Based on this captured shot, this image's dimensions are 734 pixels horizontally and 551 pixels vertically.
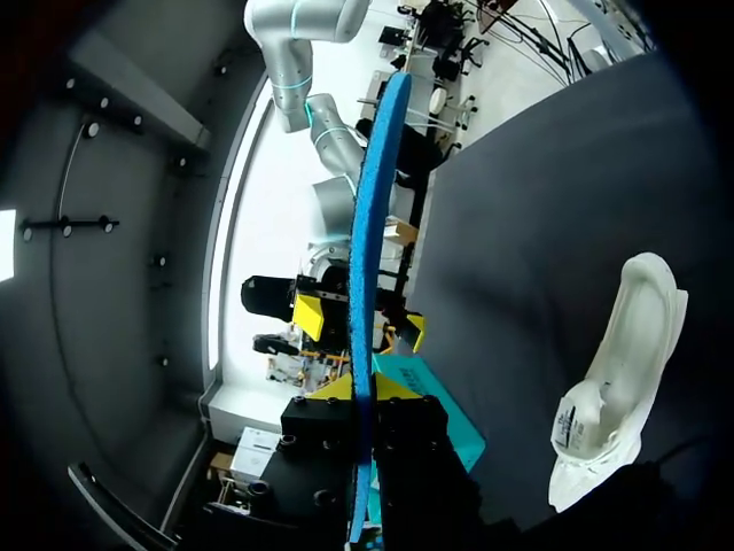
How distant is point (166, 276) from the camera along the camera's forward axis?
2490 millimetres

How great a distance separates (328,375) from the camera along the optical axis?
3.043m

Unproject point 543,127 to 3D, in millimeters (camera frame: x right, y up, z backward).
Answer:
(347, 299, -303)

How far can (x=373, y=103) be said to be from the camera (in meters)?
2.595

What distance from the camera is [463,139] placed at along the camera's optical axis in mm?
2168

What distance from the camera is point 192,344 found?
274.9 cm

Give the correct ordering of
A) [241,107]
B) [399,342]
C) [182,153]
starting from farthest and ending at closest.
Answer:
1. [241,107]
2. [182,153]
3. [399,342]

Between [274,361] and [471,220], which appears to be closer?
[471,220]

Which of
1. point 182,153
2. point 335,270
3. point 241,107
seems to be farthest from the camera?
point 241,107

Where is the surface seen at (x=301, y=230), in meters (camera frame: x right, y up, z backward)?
(-0.831, 0.668, -3.027)

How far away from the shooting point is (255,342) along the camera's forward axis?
98.31 inches

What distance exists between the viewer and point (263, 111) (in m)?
2.553

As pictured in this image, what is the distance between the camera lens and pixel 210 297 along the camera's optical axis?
264.5 centimetres

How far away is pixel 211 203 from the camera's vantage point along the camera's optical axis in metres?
2.555

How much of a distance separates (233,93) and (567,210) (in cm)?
388.4

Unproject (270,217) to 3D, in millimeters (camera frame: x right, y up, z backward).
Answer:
(-1267, 855, -2986)

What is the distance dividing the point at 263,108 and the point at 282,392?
13.879ft

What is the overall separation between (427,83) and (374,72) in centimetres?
87.4

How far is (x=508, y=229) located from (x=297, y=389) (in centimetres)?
372.2

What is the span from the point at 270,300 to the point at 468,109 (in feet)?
9.327

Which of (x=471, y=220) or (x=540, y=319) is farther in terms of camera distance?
(x=471, y=220)

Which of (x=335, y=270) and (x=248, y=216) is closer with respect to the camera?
(x=335, y=270)

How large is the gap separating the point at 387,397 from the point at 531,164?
1.618ft
